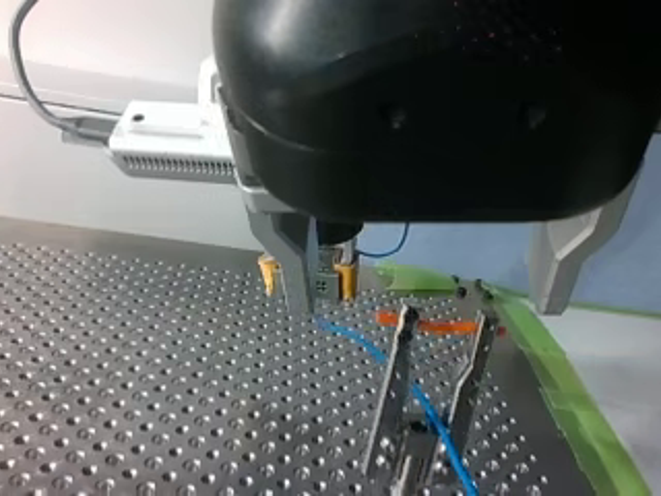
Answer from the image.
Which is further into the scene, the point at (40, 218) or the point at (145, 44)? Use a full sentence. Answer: Of the point at (40, 218) and the point at (145, 44), the one with the larger depth is the point at (145, 44).
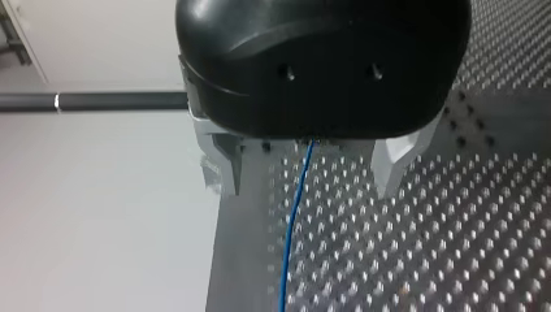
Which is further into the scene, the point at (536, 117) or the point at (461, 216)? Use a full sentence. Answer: Of the point at (536, 117) and the point at (461, 216), the one with the larger depth is the point at (536, 117).
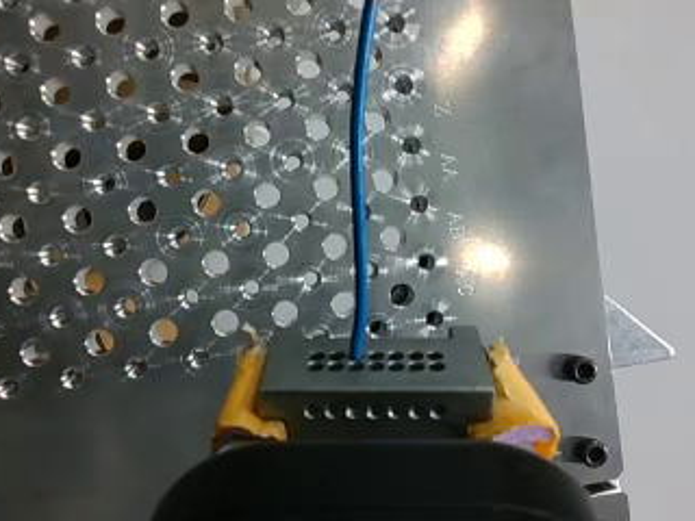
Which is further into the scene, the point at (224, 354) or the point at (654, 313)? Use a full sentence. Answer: Of the point at (224, 354) and the point at (654, 313), the one with the larger depth is the point at (654, 313).
